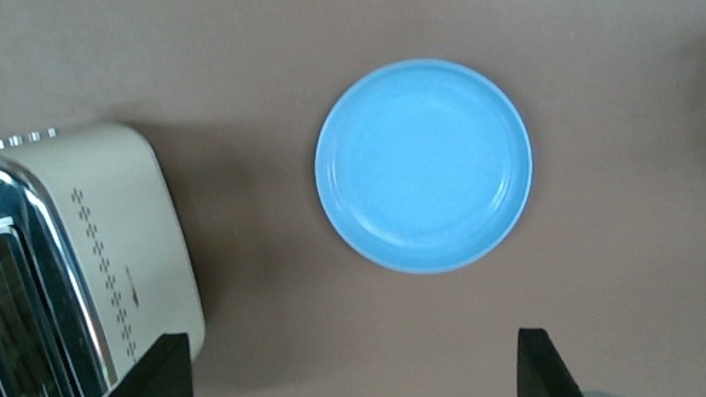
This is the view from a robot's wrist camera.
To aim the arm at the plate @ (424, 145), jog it 0.039 m to the right and 0.020 m up.
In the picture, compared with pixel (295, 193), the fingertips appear lower.
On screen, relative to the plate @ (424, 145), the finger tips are lower.
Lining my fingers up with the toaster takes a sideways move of 0.206 m to the left.
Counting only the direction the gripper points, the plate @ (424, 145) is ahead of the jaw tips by 0.357 m.
